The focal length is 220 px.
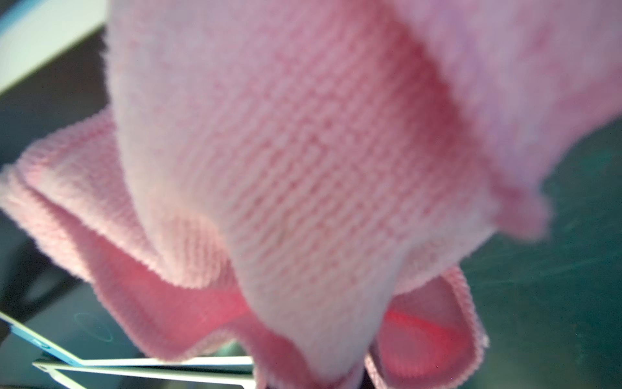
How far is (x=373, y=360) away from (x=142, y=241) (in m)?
0.087

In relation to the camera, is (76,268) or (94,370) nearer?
(76,268)

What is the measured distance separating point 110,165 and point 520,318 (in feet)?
0.532

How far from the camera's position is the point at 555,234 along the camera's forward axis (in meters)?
0.071

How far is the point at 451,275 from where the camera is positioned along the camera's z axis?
76 millimetres

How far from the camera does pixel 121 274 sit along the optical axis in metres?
0.070

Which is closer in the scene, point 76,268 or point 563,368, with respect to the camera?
point 76,268

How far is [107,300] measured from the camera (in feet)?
0.216

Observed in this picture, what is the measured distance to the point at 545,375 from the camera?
0.367 feet

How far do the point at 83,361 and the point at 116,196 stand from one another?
0.234 meters

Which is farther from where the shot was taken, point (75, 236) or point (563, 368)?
point (563, 368)

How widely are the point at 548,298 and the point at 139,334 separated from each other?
14.9 centimetres

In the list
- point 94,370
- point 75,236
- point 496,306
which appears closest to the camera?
point 75,236

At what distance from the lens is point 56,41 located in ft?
0.204

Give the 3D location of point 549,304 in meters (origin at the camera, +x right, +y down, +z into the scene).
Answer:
(0.097, 0.043, 0.087)

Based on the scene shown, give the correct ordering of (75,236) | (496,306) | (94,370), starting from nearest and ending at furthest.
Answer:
(75,236) < (496,306) < (94,370)

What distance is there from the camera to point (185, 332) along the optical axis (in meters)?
0.073

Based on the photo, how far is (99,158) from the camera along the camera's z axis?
0.203 feet

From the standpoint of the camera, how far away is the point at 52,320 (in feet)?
0.513

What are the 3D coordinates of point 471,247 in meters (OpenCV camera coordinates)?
(0.054, 0.017, 0.072)

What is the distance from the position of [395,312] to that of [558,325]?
7.5 cm

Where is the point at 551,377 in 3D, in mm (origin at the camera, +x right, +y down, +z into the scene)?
(126, 90, 113)
